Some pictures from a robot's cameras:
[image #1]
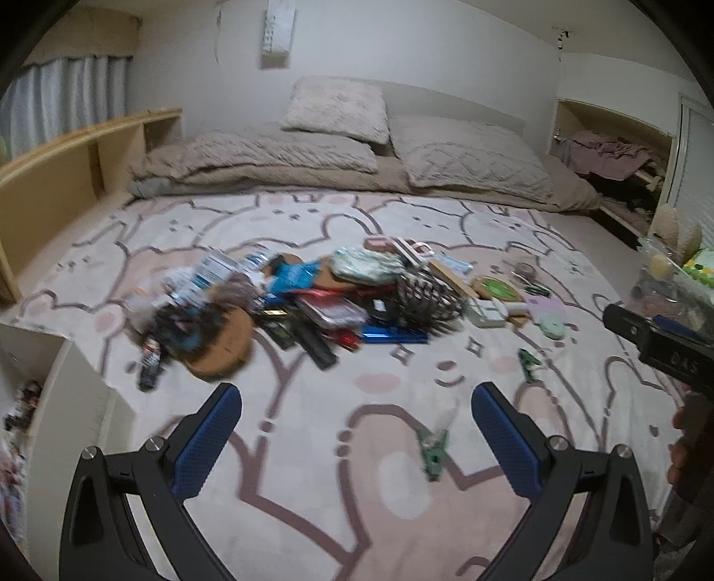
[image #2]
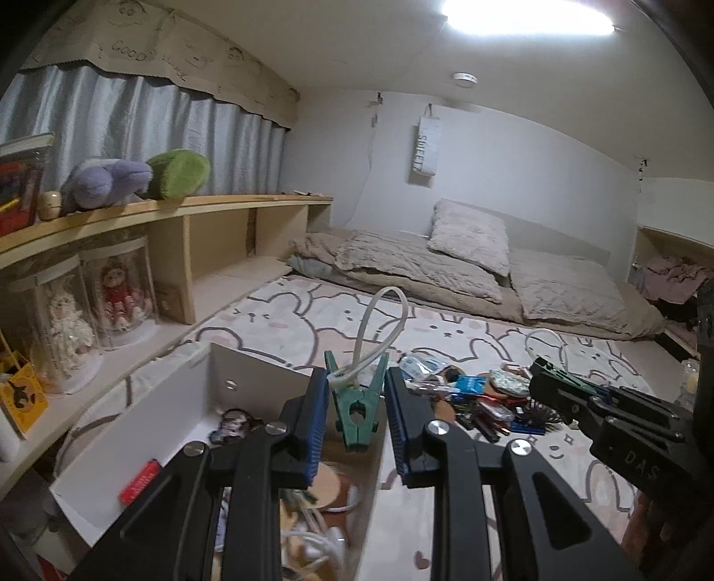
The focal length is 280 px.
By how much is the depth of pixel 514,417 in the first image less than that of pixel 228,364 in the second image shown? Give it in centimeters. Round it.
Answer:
28 cm
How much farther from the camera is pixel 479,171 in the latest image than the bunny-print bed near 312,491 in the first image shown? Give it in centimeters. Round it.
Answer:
99 cm
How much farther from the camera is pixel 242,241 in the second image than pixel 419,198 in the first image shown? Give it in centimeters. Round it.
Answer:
35 cm
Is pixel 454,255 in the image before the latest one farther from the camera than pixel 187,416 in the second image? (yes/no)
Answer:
yes
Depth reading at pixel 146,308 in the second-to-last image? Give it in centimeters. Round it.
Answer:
about 28 cm
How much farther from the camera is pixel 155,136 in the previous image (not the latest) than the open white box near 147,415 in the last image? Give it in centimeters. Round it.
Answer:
61 cm
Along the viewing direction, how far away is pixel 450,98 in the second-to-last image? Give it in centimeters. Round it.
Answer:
about 95 cm
